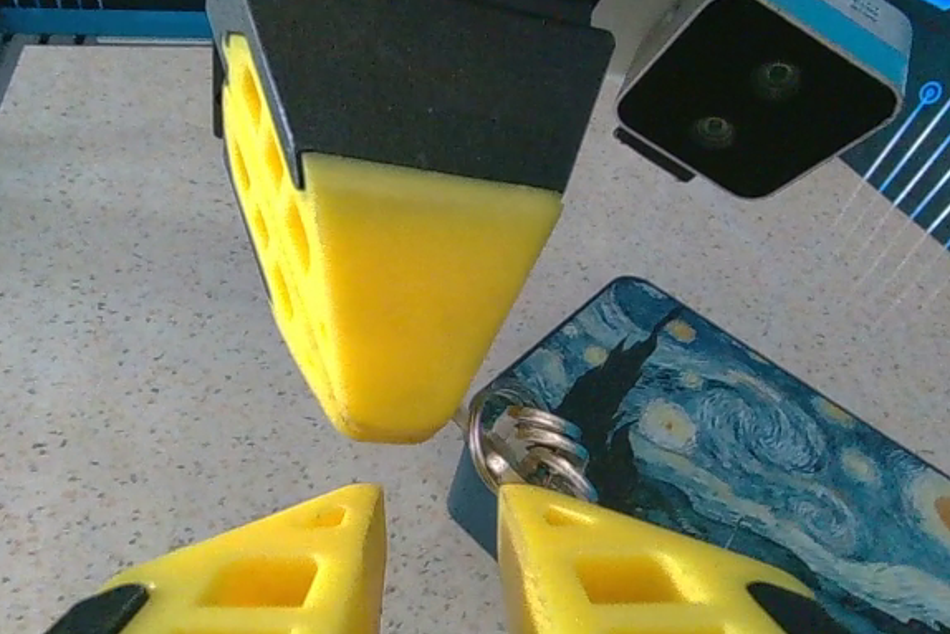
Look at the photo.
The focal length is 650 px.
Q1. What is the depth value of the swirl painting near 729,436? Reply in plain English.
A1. Looks like 255 mm.

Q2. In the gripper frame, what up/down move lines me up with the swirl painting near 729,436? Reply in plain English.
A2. Shift 97 mm down.

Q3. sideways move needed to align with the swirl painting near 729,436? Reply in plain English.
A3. Should be 115 mm right.

